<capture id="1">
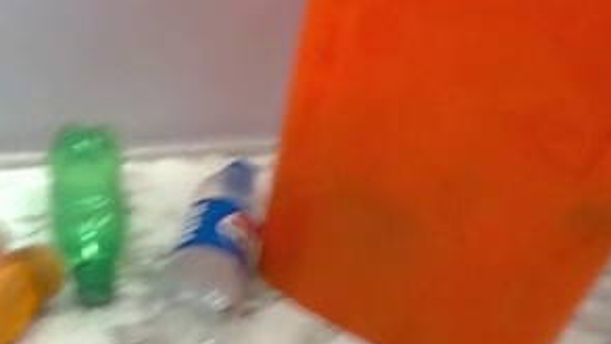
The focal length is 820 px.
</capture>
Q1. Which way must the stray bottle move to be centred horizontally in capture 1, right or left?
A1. right

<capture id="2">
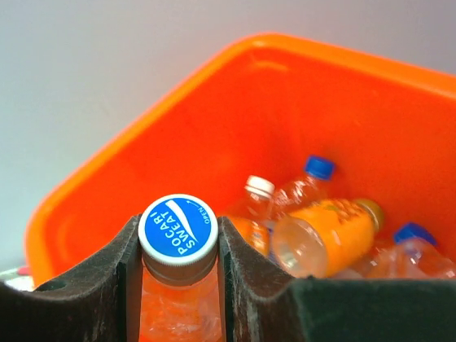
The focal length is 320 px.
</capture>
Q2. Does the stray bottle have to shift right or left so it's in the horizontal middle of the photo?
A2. left

